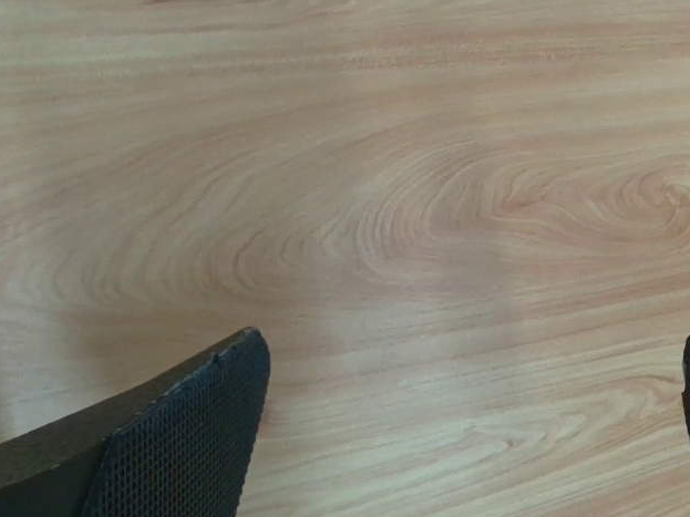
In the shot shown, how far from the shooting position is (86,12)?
0.793ft

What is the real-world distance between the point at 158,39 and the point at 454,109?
4.15 inches

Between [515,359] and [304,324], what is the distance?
0.084 metres

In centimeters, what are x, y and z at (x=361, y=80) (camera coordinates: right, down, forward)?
(0.7, -6.5, 26.4)

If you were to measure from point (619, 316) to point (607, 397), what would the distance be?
0.113 feet

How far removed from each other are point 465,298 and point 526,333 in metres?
0.030

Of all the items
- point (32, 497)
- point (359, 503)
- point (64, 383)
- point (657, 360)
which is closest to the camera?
point (32, 497)

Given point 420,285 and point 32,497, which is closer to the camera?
point 32,497

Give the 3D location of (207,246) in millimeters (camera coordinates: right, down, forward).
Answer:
(-44, -4, 248)

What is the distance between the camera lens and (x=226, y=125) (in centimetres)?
25.1

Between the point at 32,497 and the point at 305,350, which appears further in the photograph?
the point at 305,350

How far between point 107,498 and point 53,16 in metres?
0.191

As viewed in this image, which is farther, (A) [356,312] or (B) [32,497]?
(A) [356,312]

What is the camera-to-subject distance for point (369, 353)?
26.0 centimetres

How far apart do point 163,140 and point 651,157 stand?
7.75 inches

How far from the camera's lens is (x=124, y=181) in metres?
0.243

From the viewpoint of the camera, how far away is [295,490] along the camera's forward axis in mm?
251

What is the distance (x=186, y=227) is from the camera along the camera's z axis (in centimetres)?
24.7

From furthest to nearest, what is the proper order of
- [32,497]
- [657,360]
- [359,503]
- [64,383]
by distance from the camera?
1. [657,360]
2. [359,503]
3. [64,383]
4. [32,497]

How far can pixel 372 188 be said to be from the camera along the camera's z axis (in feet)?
0.863

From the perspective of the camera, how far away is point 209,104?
25.0 cm

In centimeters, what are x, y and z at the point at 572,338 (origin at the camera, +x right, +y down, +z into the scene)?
(9.2, 3.3, 28.1)

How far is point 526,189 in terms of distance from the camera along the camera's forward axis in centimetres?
27.9
